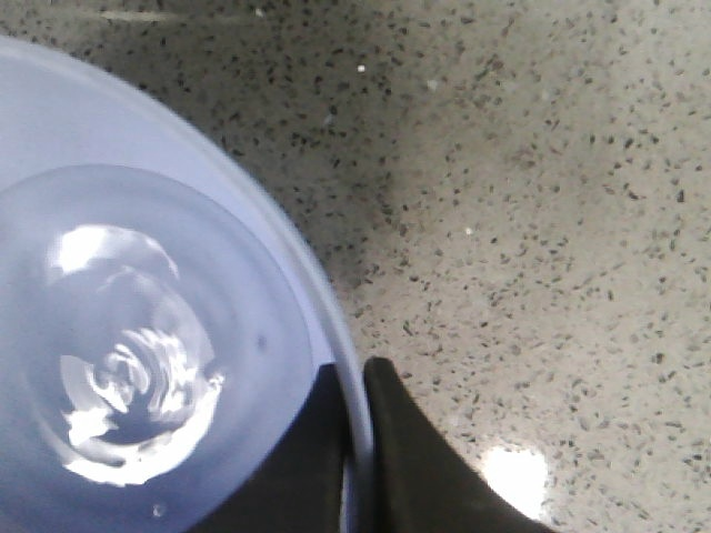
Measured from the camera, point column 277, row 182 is 6in away.
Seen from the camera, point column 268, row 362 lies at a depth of 6in.
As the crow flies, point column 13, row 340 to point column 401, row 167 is 4in.
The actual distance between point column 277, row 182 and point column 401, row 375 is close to 3in.
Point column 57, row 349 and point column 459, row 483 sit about 5in from each other.
